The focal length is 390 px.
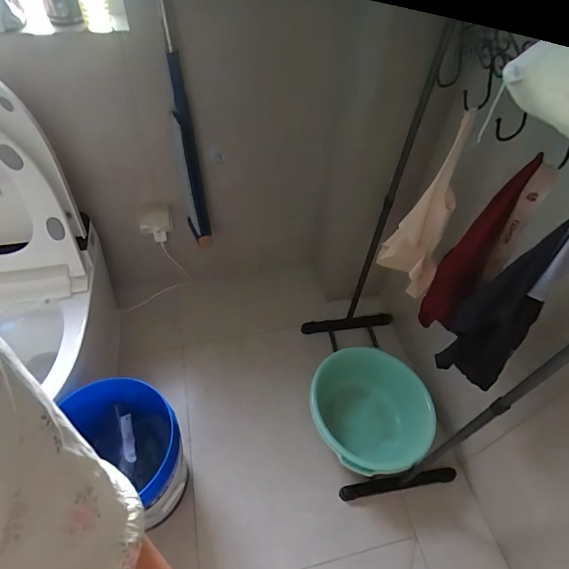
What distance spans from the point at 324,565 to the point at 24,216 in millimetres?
1253

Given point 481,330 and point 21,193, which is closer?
point 481,330

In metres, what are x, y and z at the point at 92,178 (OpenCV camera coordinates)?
(-0.653, -0.361, 1.322)

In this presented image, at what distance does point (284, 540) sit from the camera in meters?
1.14

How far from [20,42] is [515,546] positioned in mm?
1804

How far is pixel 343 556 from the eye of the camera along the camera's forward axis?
1096mm

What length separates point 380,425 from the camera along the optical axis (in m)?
1.24

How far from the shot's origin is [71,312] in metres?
1.12

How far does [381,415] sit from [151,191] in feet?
3.43

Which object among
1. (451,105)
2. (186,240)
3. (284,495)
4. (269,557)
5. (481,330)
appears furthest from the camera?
(186,240)

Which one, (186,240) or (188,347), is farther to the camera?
(188,347)

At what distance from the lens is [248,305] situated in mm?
1640

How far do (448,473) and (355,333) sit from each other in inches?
22.92

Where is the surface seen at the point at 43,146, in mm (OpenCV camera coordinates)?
(-618, -355, 1000)

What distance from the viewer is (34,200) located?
3.311 ft

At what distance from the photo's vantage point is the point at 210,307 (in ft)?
5.24

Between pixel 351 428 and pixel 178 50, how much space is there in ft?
3.94

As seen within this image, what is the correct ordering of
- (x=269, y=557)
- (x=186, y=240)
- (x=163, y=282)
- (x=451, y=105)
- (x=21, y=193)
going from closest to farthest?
(x=451, y=105) → (x=21, y=193) → (x=269, y=557) → (x=186, y=240) → (x=163, y=282)

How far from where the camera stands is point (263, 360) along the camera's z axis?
1.59 meters

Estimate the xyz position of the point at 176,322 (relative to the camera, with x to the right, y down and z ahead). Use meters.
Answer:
(-0.434, 0.151, 1.561)

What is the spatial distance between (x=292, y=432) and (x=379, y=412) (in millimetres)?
316

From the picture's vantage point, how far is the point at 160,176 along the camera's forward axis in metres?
1.28

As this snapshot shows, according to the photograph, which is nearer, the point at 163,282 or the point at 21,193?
the point at 21,193
